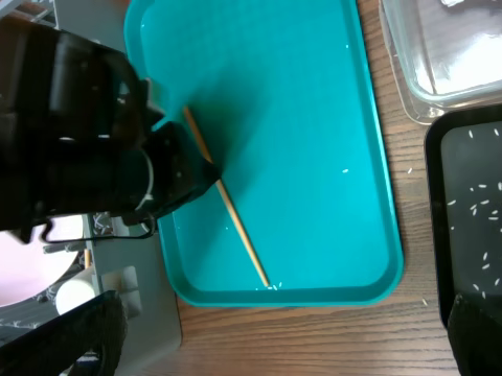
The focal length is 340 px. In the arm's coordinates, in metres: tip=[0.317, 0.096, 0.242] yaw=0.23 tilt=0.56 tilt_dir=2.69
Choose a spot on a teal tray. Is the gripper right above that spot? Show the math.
Teal tray: pixel (257, 62)
Where the gripper would land: (402, 204)
Gap right in the picture ≈ -0.157 m
Gap up in the picture ≈ 0.147 m
Picture right, in the arm's axes = (cos(yaw), sin(yaw)) = (cos(0.23), sin(0.23)) = (0.974, 0.228)
Picture up, in the arm's axes = (-sin(yaw), cos(yaw)) = (-0.228, 0.974)
Move = gap right × picture right + gap up × picture up = -0.157 × (0.974, 0.228) + 0.147 × (-0.228, 0.974) = (-0.186, 0.107) m
Goal = tip + move = (0.317, 0.096) + (-0.186, 0.107) = (0.131, 0.203) m
Distance to move = √((-0.186)² + 0.107²) = 0.215 m
Lined up (within 0.02 m)? 0.215 ≥ 0.02, so no
